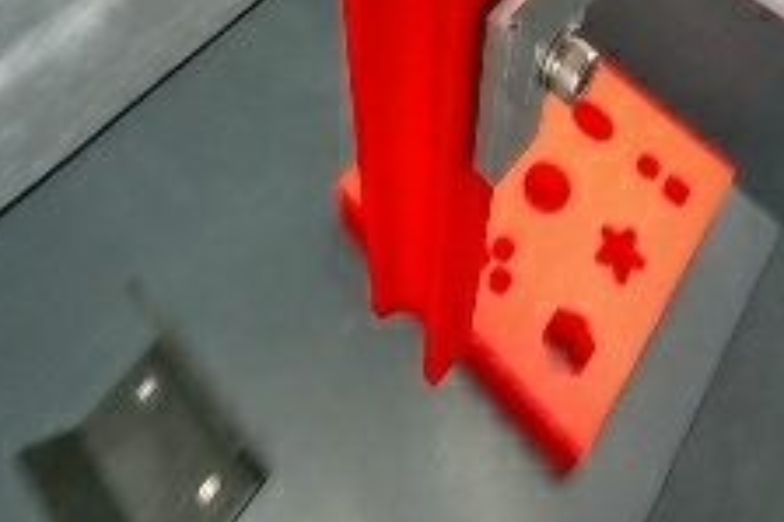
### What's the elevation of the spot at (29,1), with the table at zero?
Approximately 73 millimeters

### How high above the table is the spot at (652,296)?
Approximately 50 millimeters

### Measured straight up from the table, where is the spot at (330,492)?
Approximately 0 millimeters

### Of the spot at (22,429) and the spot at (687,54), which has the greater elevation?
The spot at (687,54)

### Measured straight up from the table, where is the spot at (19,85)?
Approximately 46 millimeters

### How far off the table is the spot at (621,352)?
Approximately 50 millimeters

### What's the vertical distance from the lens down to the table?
Approximately 413 millimeters

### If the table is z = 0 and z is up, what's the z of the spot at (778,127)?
Approximately 59 millimeters

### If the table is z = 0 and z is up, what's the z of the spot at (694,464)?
Approximately 16 millimeters

